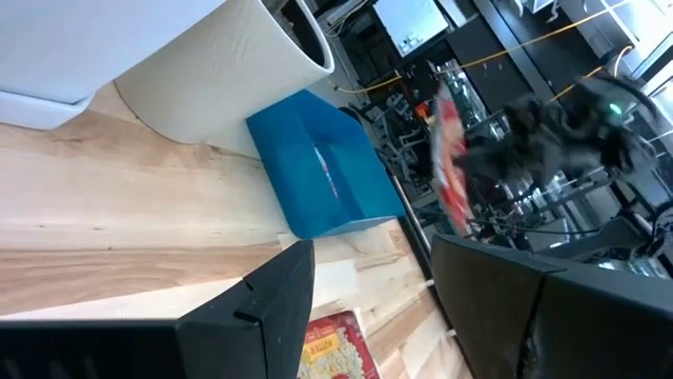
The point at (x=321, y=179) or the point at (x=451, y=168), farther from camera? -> That would be the point at (x=451, y=168).
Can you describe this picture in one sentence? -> A tilted view over a light wooden tabletop shows pale containers, a blue open box and a red food packet near two dark gripper fingers, with a cluttered workspace and robotic equipment behind.
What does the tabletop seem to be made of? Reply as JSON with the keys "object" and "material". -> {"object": "tabletop", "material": "wood"}
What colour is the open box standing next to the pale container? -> The open box is blue.
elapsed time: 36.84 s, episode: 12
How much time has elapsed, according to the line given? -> 36.84 s
